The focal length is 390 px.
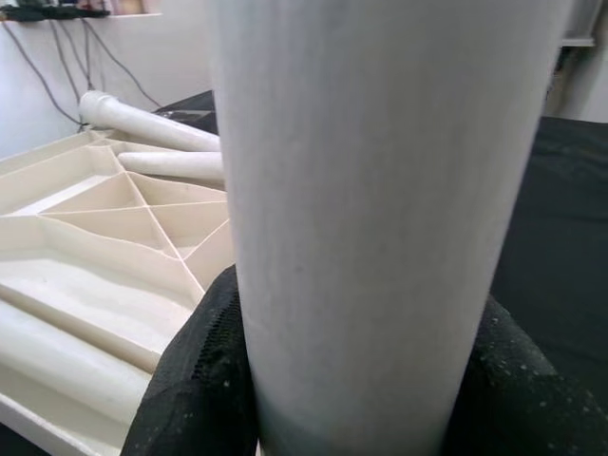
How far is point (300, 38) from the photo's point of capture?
0.041 meters

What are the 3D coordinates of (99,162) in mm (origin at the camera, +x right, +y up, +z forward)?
(-185, 56, 349)

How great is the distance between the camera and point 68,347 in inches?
6.95

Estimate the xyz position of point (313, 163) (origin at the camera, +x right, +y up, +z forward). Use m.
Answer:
(0.001, 0.007, 0.047)

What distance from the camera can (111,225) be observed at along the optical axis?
265 mm

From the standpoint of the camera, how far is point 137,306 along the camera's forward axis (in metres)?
0.212

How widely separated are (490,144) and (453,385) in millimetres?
36

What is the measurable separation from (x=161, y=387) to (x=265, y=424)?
1.8 centimetres

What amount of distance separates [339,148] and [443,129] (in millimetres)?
12

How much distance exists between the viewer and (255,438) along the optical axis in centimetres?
6.4

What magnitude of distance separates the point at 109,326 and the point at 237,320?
0.162 m

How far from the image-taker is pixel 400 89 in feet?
0.135

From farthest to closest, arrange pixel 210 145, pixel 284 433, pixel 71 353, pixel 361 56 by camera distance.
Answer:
1. pixel 210 145
2. pixel 71 353
3. pixel 284 433
4. pixel 361 56

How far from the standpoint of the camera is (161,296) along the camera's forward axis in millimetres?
219

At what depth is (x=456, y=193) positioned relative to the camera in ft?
0.154

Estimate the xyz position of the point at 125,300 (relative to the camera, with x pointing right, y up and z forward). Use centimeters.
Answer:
(-9.9, -4.2, 21.5)

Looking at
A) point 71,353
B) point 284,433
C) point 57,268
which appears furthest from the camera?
point 57,268

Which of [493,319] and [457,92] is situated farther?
[493,319]

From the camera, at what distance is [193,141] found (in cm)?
33.9

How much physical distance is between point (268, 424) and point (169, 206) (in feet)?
0.766

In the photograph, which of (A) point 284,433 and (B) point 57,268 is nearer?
(A) point 284,433

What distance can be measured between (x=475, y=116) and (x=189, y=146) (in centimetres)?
32.7
